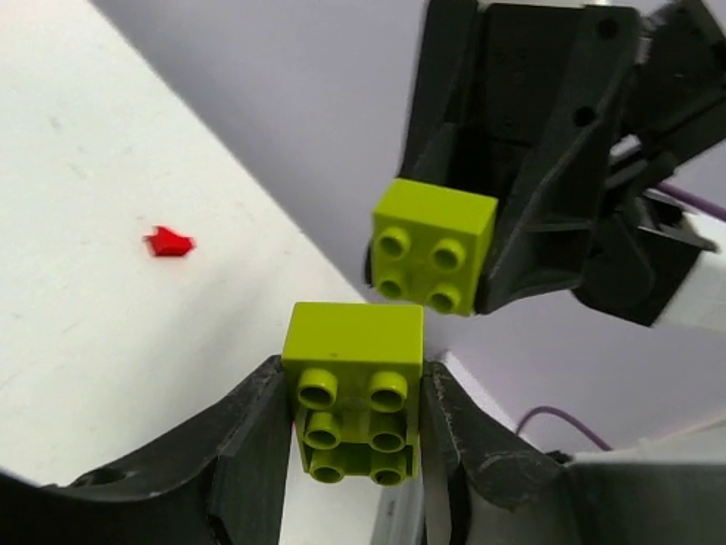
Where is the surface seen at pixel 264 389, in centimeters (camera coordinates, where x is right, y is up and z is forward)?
(-2.0, -2.4, 11.7)

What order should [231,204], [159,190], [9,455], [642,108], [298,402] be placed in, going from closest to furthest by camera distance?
[298,402] → [642,108] → [9,455] → [159,190] → [231,204]

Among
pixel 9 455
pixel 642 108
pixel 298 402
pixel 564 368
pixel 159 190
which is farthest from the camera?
pixel 564 368

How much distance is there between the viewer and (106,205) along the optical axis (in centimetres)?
44.8

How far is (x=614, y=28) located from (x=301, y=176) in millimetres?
502

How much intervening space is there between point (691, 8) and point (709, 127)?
56 mm

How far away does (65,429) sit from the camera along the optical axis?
0.332 meters

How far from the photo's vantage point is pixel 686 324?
32.8cm

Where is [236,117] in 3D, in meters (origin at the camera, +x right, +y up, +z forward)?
(-0.141, 0.173, 0.661)

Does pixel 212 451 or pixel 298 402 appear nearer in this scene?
pixel 212 451

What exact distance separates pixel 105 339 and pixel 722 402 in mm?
741

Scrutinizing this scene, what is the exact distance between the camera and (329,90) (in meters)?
0.630

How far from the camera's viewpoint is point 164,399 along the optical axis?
39.4 centimetres

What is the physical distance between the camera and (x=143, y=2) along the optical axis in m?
0.620

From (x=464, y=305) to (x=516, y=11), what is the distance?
127 mm

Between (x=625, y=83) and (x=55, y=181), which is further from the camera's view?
(x=55, y=181)

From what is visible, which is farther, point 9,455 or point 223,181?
point 223,181

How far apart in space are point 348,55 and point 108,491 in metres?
0.599

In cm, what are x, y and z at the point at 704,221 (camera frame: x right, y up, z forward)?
(20.1, 3.0, 33.5)

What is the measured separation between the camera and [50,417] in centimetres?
32.9

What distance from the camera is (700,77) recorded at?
267mm

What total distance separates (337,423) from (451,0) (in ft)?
0.567

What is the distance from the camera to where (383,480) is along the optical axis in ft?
0.502
